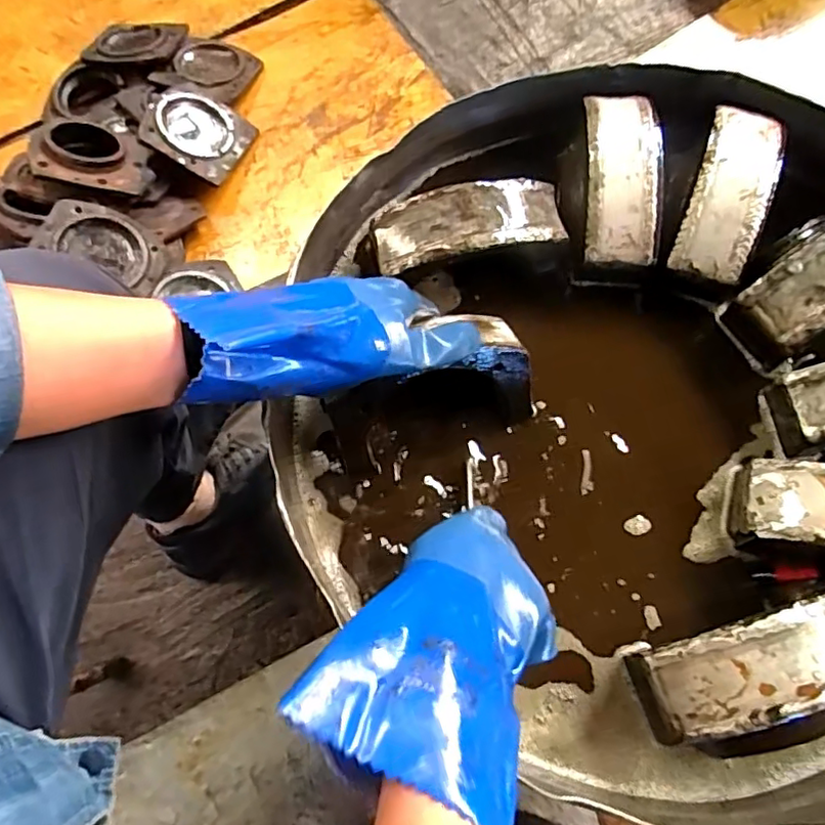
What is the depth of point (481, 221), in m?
0.495
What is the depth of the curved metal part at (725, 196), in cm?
52.1
